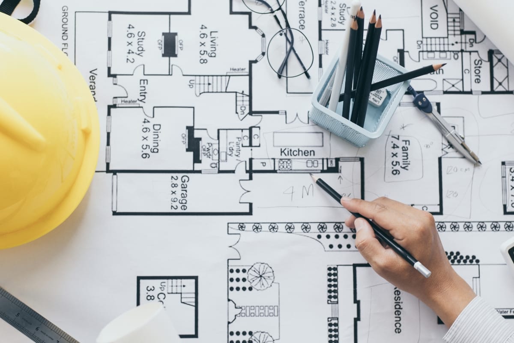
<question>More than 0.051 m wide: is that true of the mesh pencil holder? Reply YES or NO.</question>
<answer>YES</answer>
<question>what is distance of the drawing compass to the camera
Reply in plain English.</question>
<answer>Its depth is about 0.654 m.</answer>
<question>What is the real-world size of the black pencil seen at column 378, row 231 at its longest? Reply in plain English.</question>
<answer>0.155 m.</answer>
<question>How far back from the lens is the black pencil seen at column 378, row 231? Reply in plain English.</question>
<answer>Looks like 0.617 m.</answer>
